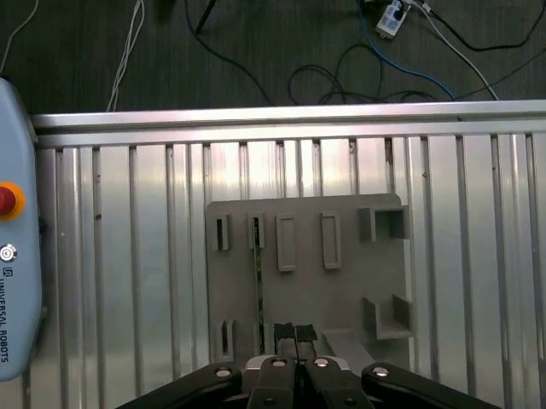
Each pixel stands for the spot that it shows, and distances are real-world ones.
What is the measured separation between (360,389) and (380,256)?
273mm

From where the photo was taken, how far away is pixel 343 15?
1.221 m

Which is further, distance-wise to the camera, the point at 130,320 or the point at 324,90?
the point at 324,90

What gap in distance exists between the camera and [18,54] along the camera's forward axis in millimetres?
1209

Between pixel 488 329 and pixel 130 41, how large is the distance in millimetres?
1343

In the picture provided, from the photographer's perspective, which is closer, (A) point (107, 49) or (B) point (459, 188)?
(B) point (459, 188)

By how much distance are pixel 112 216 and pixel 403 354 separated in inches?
13.48

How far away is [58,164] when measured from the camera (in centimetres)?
36.4

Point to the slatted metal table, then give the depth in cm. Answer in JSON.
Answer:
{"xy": [486, 255], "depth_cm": 36.7}

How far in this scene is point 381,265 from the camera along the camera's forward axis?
0.357m

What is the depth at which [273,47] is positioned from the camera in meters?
1.212

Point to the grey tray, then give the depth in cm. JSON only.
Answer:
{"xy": [342, 294], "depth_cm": 35.4}

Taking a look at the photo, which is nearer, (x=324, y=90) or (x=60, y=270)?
(x=60, y=270)

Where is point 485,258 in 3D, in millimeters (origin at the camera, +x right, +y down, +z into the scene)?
(235, 54, 367)

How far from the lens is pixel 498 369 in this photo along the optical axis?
361 mm

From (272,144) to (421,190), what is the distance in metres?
0.170

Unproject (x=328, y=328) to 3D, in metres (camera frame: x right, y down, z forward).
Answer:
(0.060, 0.125, 0.353)

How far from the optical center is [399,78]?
1.225 metres

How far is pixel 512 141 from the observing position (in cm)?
37.2
